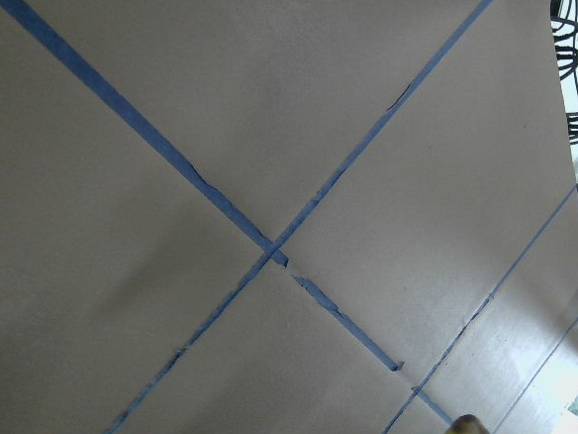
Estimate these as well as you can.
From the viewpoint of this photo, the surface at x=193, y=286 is 35.8 cm away.
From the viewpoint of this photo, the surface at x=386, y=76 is 39.3 cm away.
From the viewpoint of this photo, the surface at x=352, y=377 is 53.8 cm away.
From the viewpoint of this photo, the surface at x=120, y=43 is 26.4 cm away.
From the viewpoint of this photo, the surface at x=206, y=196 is 33.5 cm away.
